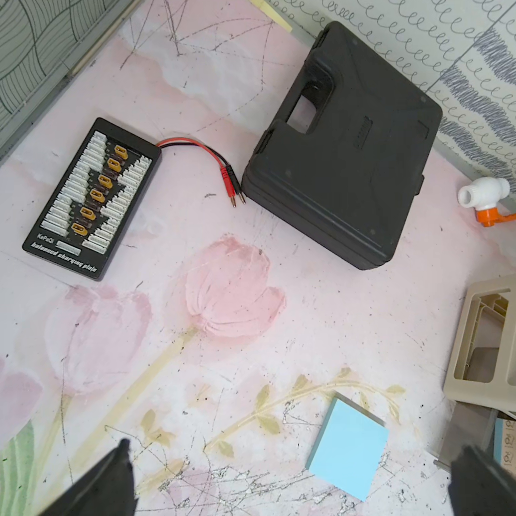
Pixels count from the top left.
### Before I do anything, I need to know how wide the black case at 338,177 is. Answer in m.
~0.187 m.

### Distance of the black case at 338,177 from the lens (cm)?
~36.6 cm.

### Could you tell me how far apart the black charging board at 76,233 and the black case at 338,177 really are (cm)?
~26.5 cm.

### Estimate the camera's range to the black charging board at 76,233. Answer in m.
~0.315 m.

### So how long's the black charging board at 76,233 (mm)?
~142 mm.

